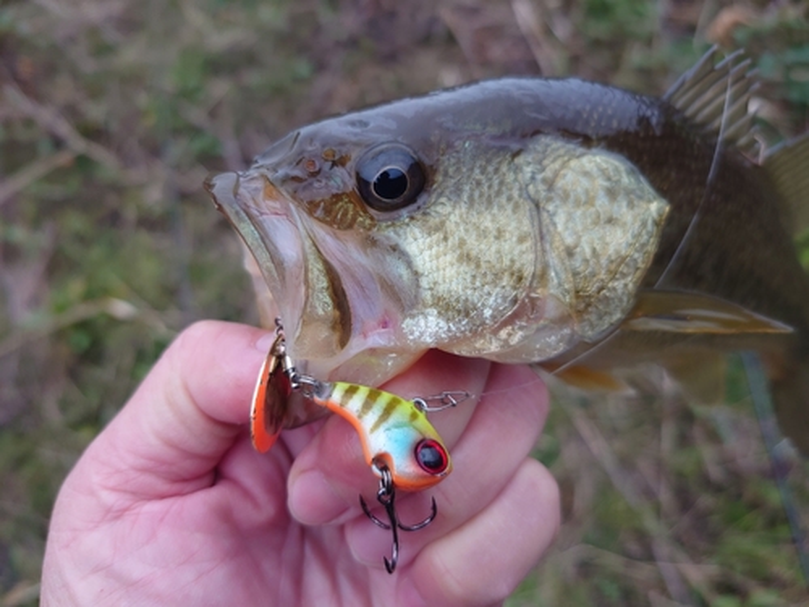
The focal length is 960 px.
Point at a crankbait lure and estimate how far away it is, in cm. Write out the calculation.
Pixel: (374, 426)
Edge pixels: (261, 371), (442, 478)
Size in pixels = sqrt((442 - 261)**2 + (478 - 371)**2) = 210 px
Physical size ~ 4.4 cm
Distance from the camera = focal length * physical size / size in pixels = 960 * 4.4 / 210 = 20.1 cm
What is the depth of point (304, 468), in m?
0.23
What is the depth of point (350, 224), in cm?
20.3
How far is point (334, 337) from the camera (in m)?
0.20
